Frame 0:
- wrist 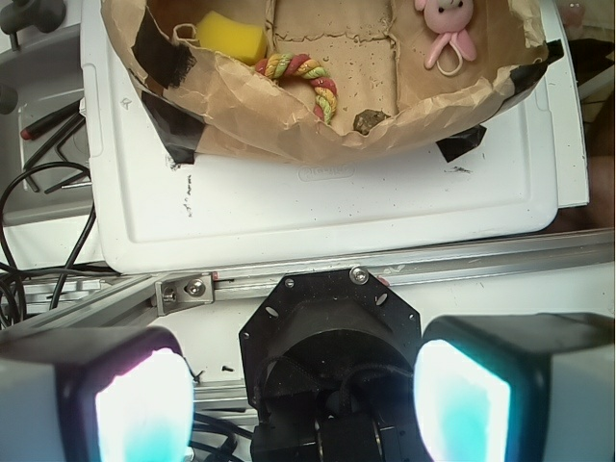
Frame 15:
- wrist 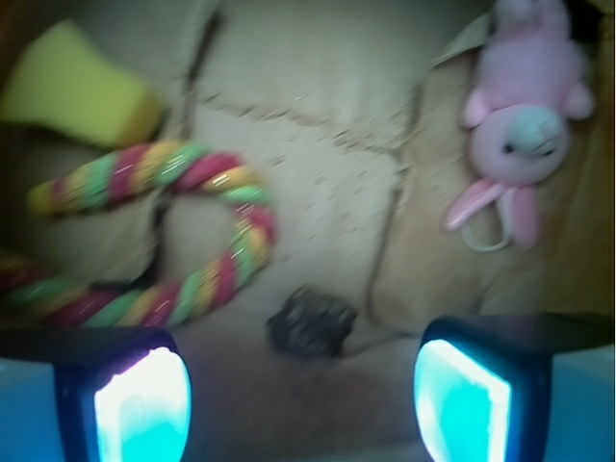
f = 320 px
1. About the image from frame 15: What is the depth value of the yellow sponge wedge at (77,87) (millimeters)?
119
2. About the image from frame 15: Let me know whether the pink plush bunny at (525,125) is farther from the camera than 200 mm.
no
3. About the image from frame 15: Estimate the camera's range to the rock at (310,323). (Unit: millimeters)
148
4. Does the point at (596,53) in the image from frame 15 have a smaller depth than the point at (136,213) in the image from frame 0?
yes
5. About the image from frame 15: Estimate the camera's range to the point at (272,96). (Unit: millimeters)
155
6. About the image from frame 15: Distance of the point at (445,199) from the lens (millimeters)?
162
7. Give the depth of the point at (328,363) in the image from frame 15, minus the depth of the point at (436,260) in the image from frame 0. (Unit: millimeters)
-133
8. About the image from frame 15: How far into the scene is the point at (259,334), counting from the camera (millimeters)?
159
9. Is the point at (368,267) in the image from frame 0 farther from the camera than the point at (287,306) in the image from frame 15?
yes
